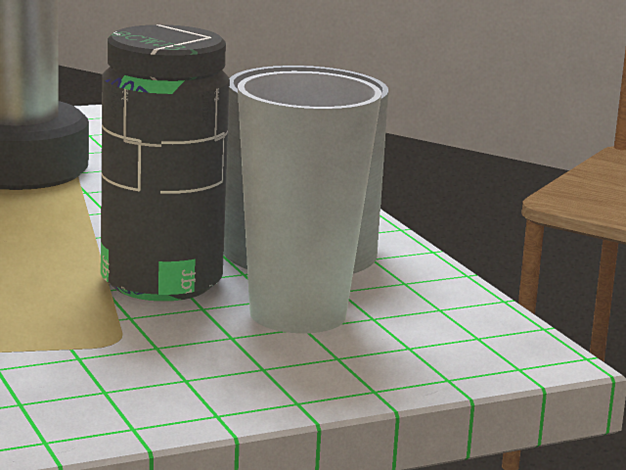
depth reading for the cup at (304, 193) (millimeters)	759
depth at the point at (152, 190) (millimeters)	792
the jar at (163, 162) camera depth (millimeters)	788
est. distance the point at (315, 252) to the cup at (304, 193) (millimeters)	31
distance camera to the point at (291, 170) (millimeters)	755
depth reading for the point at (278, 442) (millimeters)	691
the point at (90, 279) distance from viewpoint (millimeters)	841
